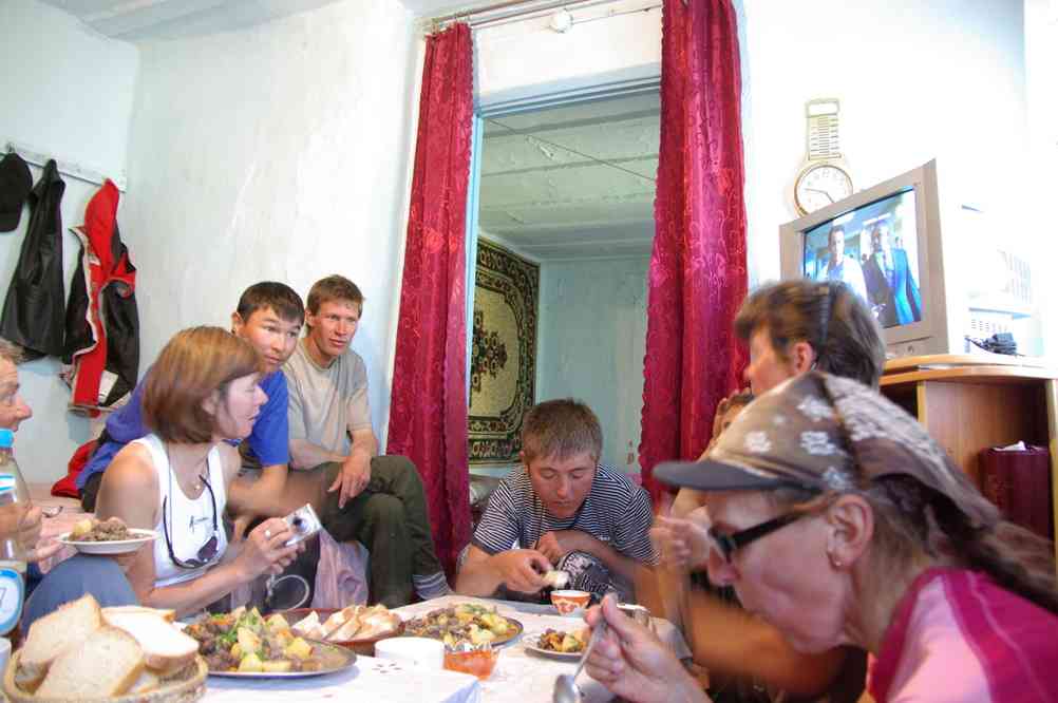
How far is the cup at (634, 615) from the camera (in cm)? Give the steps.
Edges: (617, 604), (653, 626)
True span ≈ 8.3 cm
Apparent span = √((653 - 617)² + (626 - 604)²) = 42 px
Focal length ≈ 790 px
Distance = focal length × true span / apparent span = 790 × 8.3 / 42 = 156.1 cm
